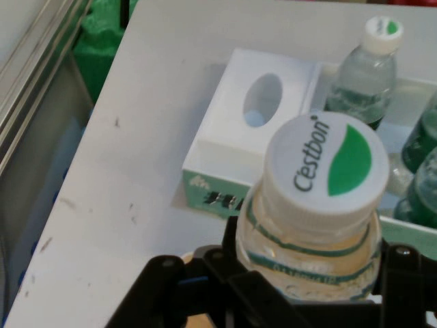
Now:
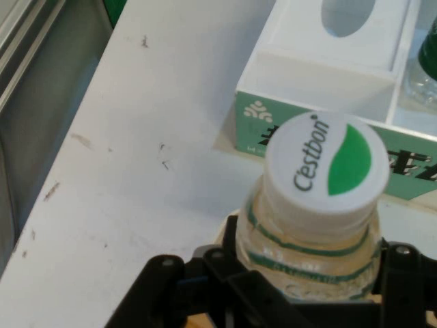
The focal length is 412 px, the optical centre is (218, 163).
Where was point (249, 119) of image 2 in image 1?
[194, 186]
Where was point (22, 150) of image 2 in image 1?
[14, 207]
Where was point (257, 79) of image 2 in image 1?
[200, 156]
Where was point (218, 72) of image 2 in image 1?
[175, 145]
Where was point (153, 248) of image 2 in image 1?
[125, 285]
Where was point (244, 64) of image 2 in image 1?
[194, 138]
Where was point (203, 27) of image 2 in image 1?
[163, 109]
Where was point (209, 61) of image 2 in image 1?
[167, 137]
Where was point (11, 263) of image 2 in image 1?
[17, 302]
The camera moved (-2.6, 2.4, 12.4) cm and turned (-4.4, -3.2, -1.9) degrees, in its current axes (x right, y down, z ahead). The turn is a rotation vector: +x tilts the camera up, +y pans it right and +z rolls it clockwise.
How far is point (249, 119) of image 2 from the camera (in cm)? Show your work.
Match in image 1: (194, 186)
Lens distortion: small
Without the rotation = (194, 186) rotated by (4.4, 3.2, 1.9) degrees = (217, 154)
Parallax in y = 154 - 119 = 35 px
Pixels from centre = 154 - 163 = -9 px
Depth = (focal length · move down - pixels from centre · move ahead) / parallax = (412 · 2.4 - (-9) · 12.4) / 35 = (988.8 - (-111.6)) / 35 = 1100.4 / 35 = 31.4 cm
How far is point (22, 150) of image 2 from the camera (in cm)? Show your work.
Match in image 1: (14, 207)
Lens distortion: small
Without the rotation = (14, 207) rotated by (4.4, 3.2, 1.9) degrees = (42, 168)
Parallax in x = 42 - 22 = 20 px
Pixels from centre = 42 - 218 = -176 px
Depth = (focal length · move right - pixels from centre · move ahead) / parallax = (412 · (-2.6) - (-176) · 12.4) / 20 = (-1071.2 - (-2182.4)) / 20 = 1111.2 / 20 = 55.6 cm
